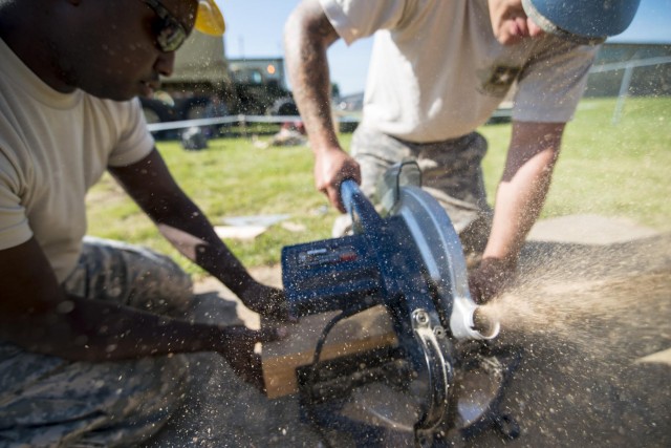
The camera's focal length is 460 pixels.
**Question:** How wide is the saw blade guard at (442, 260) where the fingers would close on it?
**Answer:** Looks like 6.9 centimetres.

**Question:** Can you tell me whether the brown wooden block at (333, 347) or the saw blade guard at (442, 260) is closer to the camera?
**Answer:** Pretty sure it's the saw blade guard.

